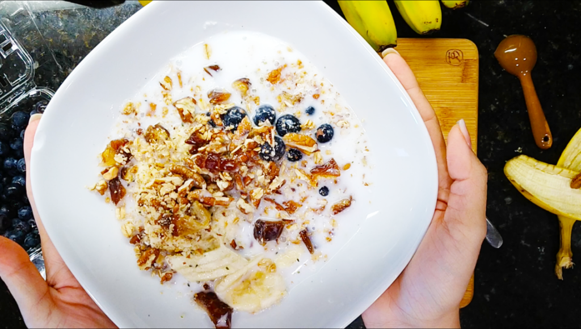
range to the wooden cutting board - 513 millimetres
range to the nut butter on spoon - 532 millimetres
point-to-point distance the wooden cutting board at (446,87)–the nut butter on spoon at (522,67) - 84 millimetres
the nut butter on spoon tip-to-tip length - 115 millimetres
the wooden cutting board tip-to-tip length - 249 millimetres
